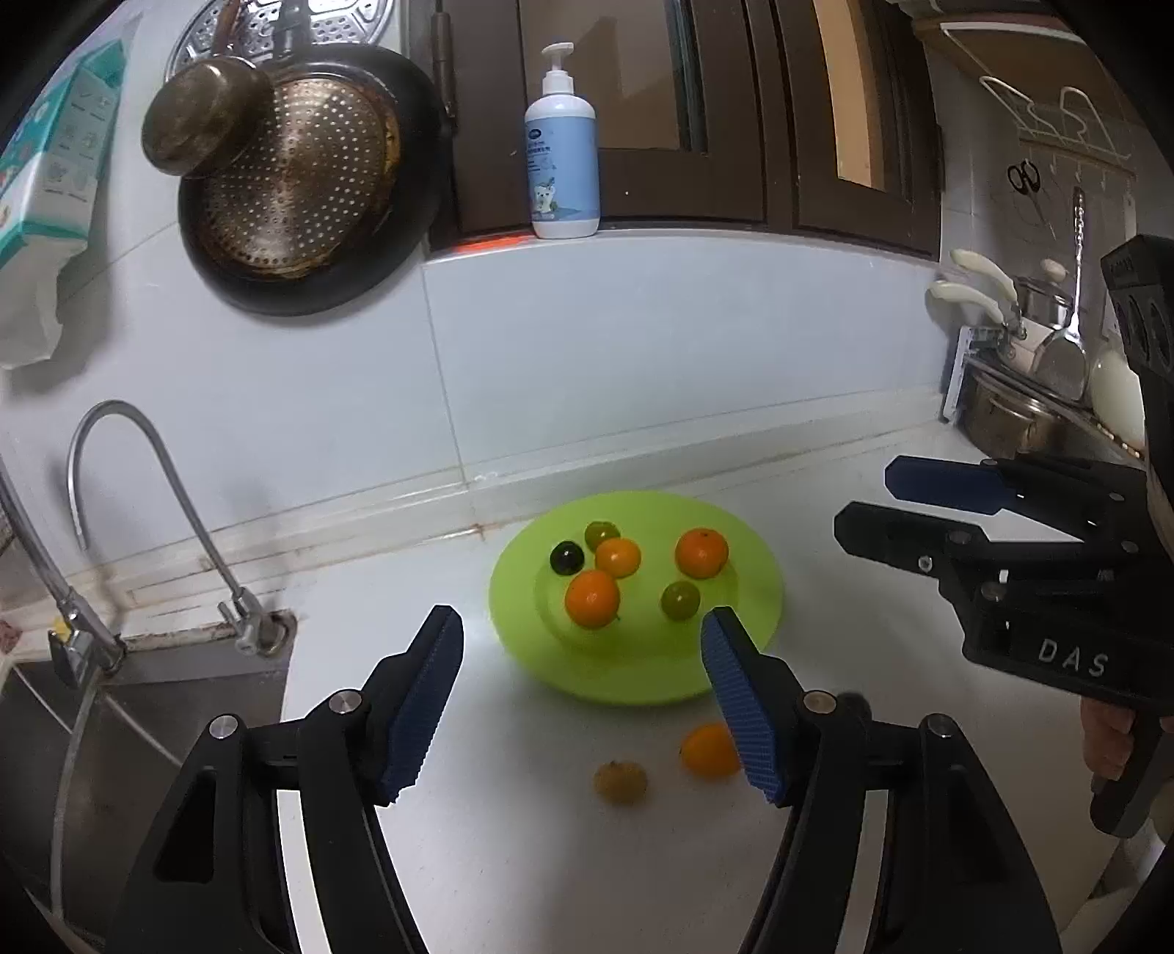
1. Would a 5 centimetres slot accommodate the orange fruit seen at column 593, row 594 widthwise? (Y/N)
Y
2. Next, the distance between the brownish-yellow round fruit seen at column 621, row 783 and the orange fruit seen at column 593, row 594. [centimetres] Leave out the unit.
12.6
